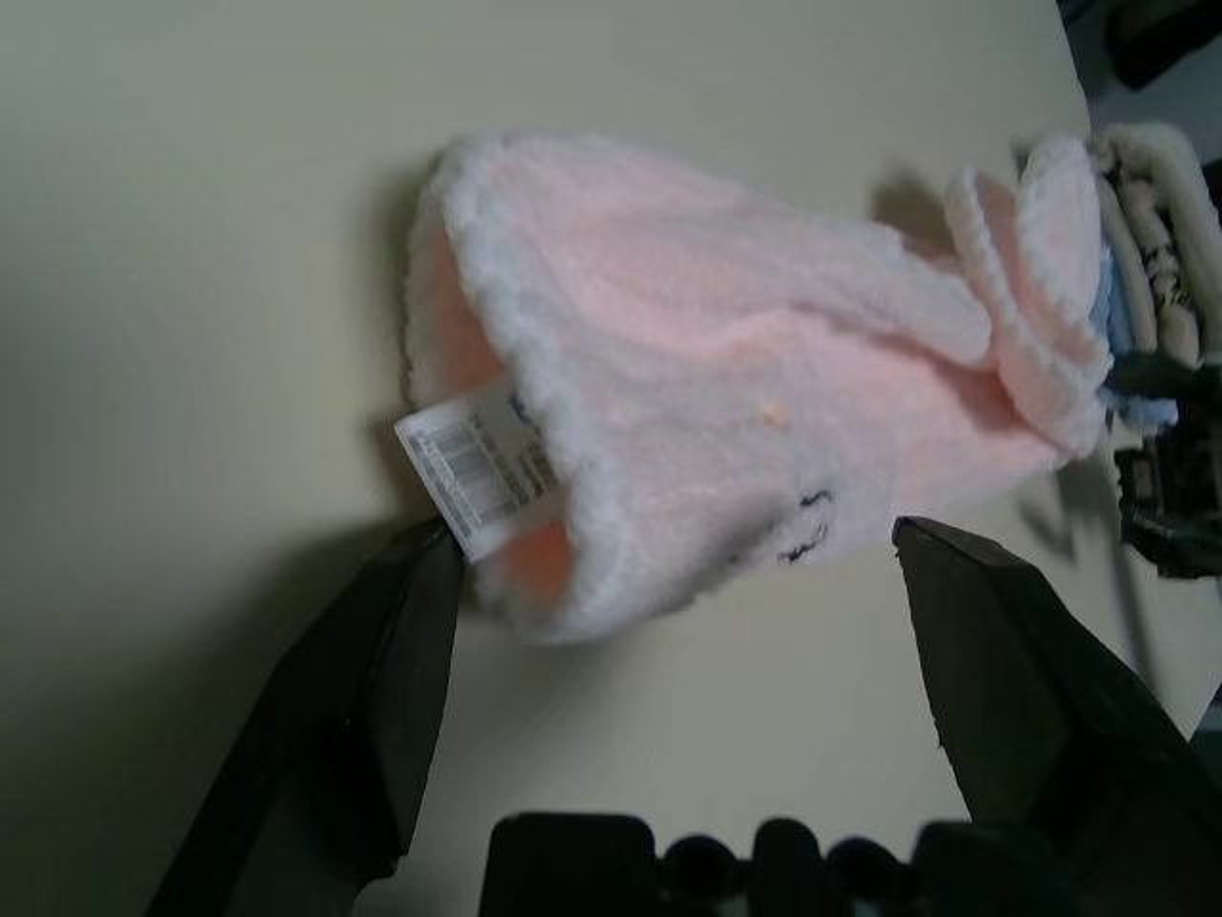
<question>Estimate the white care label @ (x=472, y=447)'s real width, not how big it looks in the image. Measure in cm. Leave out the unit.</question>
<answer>2.0</answer>
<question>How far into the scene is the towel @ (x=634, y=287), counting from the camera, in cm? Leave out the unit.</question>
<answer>14.6</answer>
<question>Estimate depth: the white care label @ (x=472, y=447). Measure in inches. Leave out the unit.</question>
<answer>4.6</answer>
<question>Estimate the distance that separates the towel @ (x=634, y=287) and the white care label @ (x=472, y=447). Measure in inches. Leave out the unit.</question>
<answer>2.0</answer>
